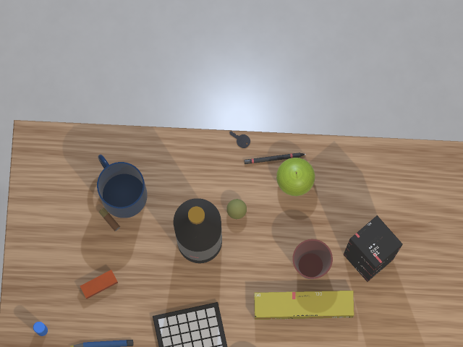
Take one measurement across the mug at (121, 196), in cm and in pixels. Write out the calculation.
Actual size: about 11.1 cm
Opposite edges: (121, 217), (123, 162)
Apparent size = sqrt((123 - 121)^2 + (217 - 162)^2) = 55 px
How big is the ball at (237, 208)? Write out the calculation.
Actual size: about 3.8 cm
Opposite edges: (226, 208), (246, 208)
Apparent size = 246 - 226 = 20 px
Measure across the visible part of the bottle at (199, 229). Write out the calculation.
Actual size: about 8.3 cm
Opposite edges: (175, 231), (221, 229)
Apparent size = sqrt((221 - 175)^2 + (231 - 229)^2) = 46 px
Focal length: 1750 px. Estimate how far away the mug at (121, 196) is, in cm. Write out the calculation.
Distance from the camera = focal length * actual size / apparent size = 1750 * 11.1 / 55 = 353.2 cm
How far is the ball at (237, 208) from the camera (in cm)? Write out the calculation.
Distance from the camera = focal length * actual size / apparent size = 1750 * 3.8 / 20 = 332.5 cm
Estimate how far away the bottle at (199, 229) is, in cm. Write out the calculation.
Distance from the camera = focal length * actual size / apparent size = 1750 * 8.3 / 46 = 315.8 cm
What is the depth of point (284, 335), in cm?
340.3
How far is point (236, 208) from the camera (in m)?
3.411
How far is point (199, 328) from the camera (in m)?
3.392
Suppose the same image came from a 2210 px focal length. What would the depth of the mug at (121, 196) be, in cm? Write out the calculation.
Distance from the camera = focal length * actual size / apparent size = 2210 * 11.1 / 55 = 446.0 cm
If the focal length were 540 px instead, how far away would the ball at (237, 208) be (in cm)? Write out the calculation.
Distance from the camera = focal length * actual size / apparent size = 540 * 3.8 / 20 = 102.6 cm
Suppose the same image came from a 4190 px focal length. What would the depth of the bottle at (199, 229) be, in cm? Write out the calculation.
Distance from the camera = focal length * actual size / apparent size = 4190 * 8.3 / 46 = 756.0 cm
